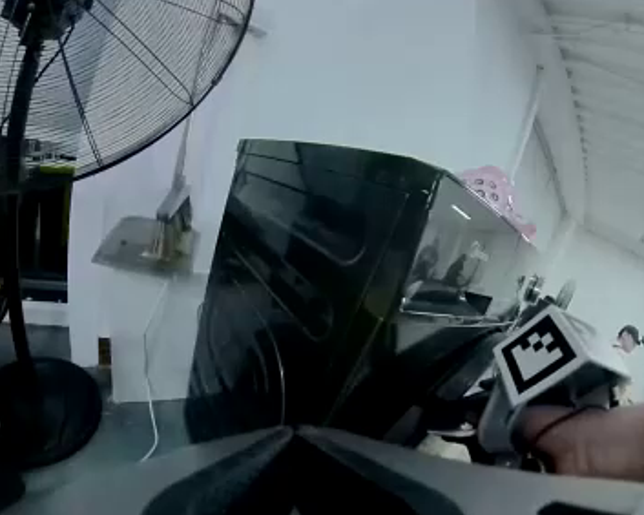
Work out how far the spot at pixel column 480, row 115 is from the camera's viewpoint. Spell it out. One hundred forty-two centimetres
The spot at pixel column 382, row 269 from the spot at pixel column 513, row 404, distance? Spell it out. Fifteen centimetres
Looking at this photo, would you say the spot at pixel column 509, row 227 is nearer to the camera than the spot at pixel column 394, row 300? No
